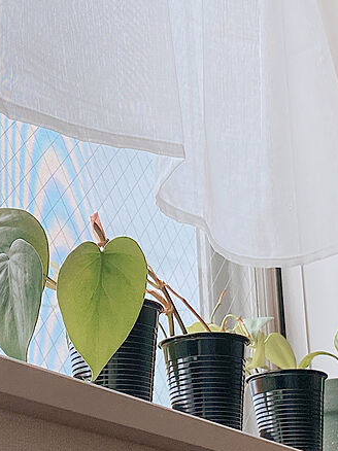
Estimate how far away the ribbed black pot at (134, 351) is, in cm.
95.5
